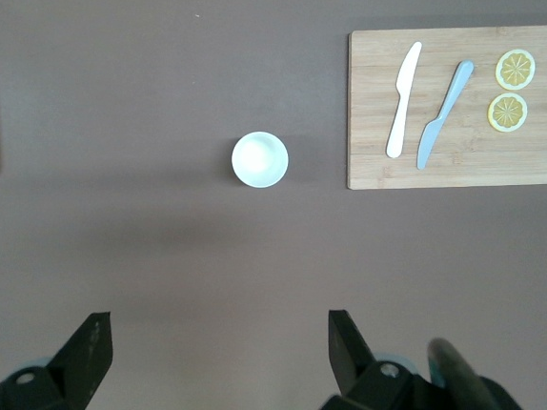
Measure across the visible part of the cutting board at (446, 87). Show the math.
Physical size ≈ 23.8 cm
Edges: (445, 29), (449, 186)
Apparent size = √((449 − 445)² + (186 − 29)²) = 157 px
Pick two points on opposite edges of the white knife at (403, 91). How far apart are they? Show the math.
Physical size ≈ 16.8 cm
Edges: (391, 156), (412, 45)
Apparent size = √((412 − 391)² + (156 − 45)²) = 113 px
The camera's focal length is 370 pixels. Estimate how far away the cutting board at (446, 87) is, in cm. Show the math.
Depth = focal length × physical size / apparent size = 370 × 23.8 / 157 = 56.1 cm
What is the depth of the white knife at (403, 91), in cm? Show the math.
Depth = focal length × physical size / apparent size = 370 × 16.8 / 113 = 55.0 cm
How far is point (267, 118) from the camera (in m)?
0.58
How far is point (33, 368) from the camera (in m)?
0.11
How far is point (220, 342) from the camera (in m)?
0.63
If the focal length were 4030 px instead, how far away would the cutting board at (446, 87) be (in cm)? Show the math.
Depth = focal length × physical size / apparent size = 4030 × 23.8 / 157 = 610.9 cm
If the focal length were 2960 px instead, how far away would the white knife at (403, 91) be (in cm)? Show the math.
Depth = focal length × physical size / apparent size = 2960 × 16.8 / 113 = 440.1 cm
